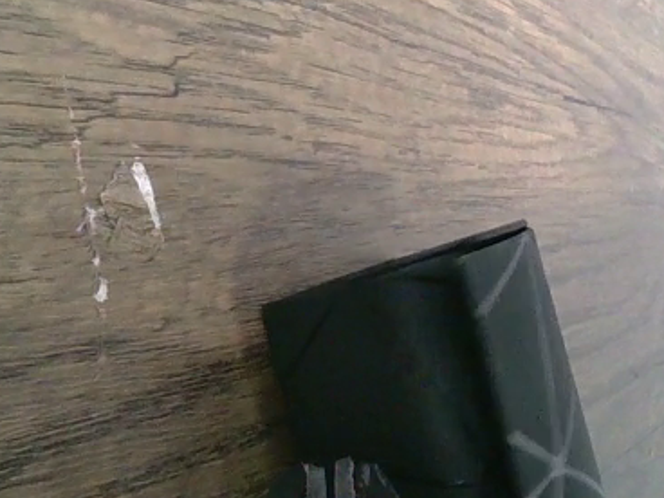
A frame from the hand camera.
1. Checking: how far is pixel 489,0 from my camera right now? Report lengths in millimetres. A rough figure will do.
224 mm.
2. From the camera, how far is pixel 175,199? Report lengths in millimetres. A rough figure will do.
114 mm.
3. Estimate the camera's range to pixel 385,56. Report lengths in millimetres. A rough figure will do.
Around 170 mm.
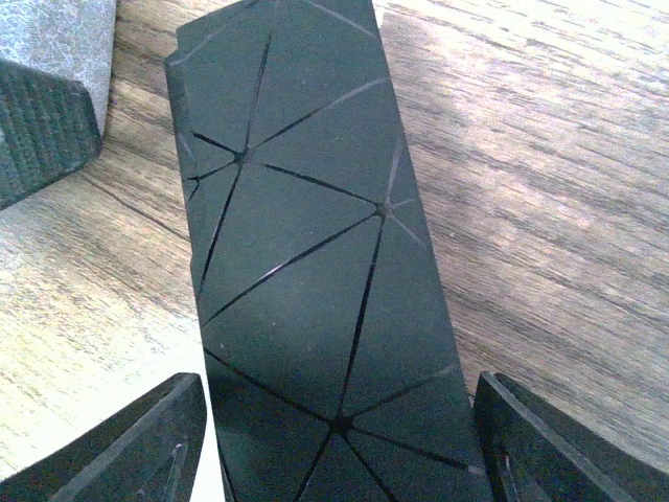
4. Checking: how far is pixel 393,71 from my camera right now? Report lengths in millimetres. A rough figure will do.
118 mm.
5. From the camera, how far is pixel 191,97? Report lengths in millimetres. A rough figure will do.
88 mm.
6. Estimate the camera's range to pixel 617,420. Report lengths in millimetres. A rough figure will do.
Around 98 mm.
